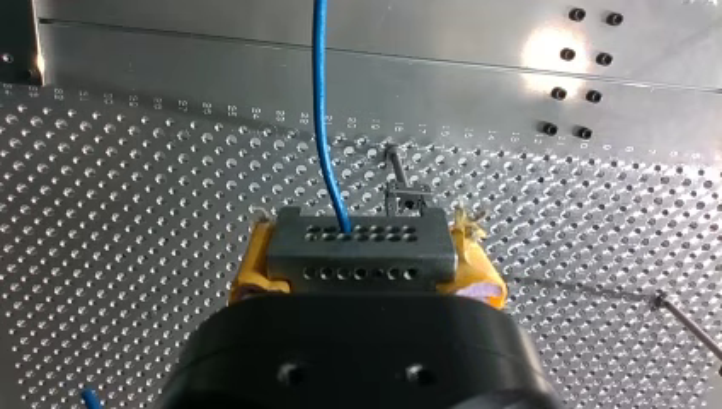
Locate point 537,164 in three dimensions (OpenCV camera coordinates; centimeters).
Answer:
(15.5, -4.1, 44.6)

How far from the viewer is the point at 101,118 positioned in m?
0.426

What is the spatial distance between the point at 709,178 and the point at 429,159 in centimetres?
25.0

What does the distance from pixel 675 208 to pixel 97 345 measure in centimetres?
56.5

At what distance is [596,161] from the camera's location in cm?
44.6

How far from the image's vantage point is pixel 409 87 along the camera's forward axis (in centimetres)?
42.0

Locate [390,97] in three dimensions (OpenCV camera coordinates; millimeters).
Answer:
(26, -94, 423)

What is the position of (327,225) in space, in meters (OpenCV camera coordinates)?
(-0.008, 0.004, 0.123)

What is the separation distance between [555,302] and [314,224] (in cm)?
43.5

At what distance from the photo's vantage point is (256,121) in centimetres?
42.8

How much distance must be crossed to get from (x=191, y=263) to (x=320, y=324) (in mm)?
425

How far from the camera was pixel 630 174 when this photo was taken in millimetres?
451

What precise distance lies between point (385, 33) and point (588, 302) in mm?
321

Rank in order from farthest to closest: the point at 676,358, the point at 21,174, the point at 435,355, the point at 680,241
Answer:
the point at 676,358
the point at 680,241
the point at 21,174
the point at 435,355

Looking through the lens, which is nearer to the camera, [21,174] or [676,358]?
[21,174]

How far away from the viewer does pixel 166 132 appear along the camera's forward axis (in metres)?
0.431

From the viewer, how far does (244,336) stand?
0.079 meters

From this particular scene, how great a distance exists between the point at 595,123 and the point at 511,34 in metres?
0.106

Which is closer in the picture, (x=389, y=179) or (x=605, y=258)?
(x=389, y=179)

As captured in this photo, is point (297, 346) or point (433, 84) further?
point (433, 84)

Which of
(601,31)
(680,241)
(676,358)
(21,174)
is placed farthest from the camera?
(676,358)

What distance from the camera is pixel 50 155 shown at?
437 mm

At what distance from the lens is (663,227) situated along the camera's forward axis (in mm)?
471
